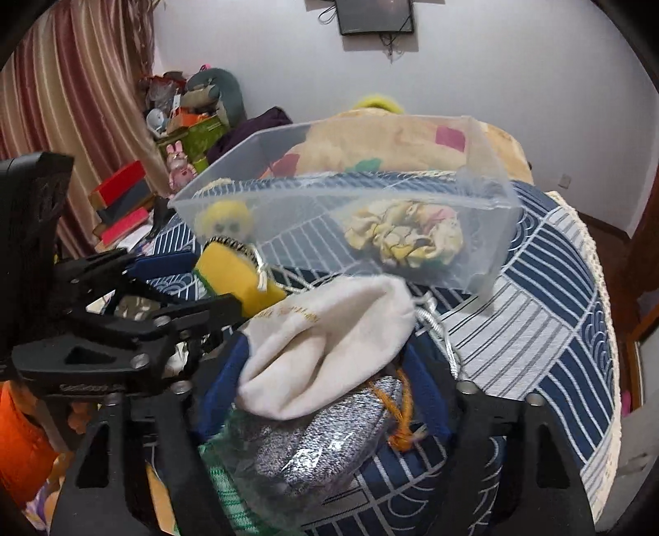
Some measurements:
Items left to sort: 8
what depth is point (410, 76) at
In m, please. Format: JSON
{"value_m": 1.009}
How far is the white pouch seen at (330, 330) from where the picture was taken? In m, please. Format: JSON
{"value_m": 0.104}
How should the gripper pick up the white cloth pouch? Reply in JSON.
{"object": "white cloth pouch", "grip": "gentle pinch on a fabric fold", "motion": "lift slowly"}
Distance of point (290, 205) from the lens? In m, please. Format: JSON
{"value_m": 0.145}
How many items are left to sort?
8 items
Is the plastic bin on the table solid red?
No, it's clear.
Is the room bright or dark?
The room is fairly bright, with soft, even light.
